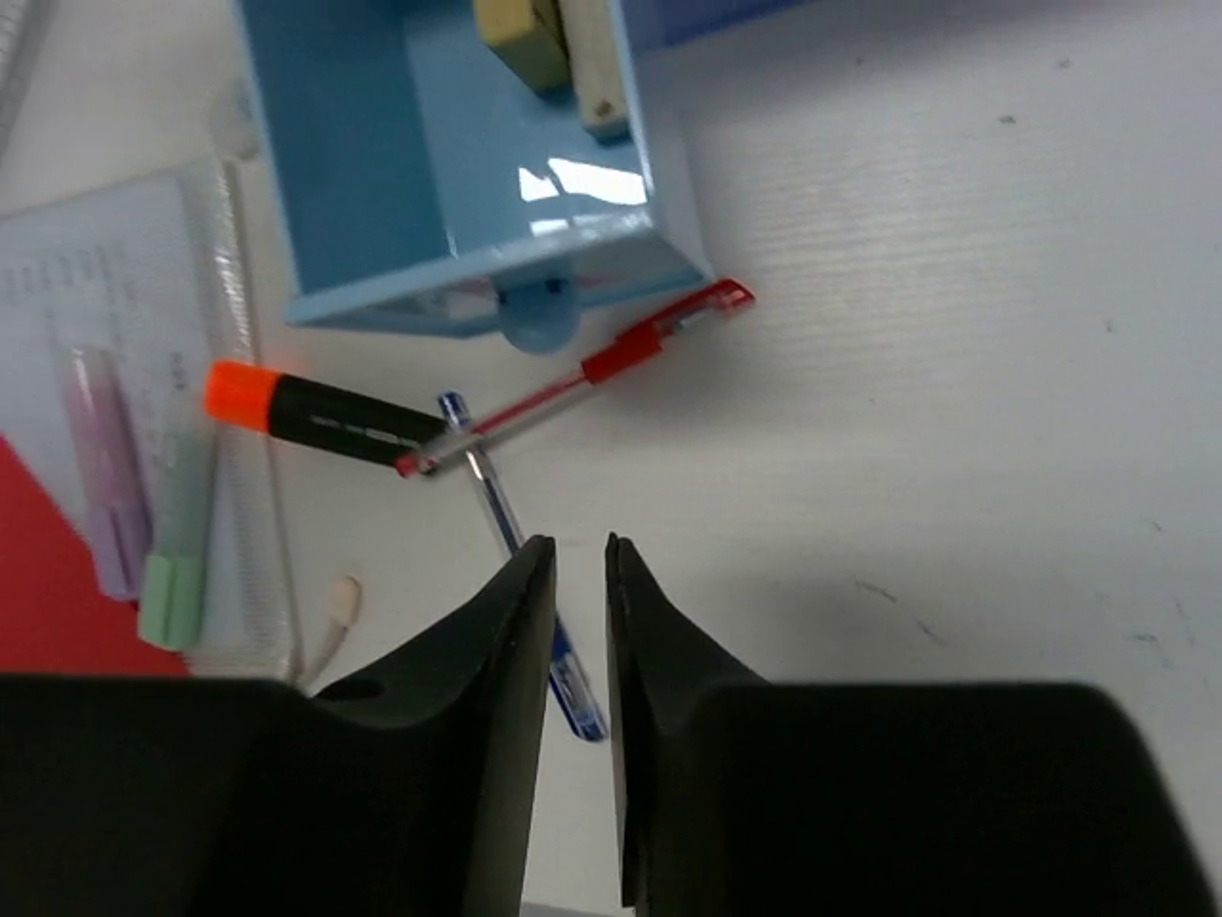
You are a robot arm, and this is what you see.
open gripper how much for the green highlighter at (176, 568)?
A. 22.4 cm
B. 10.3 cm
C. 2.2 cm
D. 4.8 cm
C
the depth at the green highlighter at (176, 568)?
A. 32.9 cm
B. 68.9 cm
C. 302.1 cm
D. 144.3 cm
A
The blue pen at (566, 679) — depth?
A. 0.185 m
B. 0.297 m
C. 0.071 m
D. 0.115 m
B
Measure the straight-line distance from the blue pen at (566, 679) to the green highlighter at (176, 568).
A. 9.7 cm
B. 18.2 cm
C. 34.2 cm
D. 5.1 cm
B
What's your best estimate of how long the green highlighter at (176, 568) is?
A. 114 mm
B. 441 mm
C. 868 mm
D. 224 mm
A
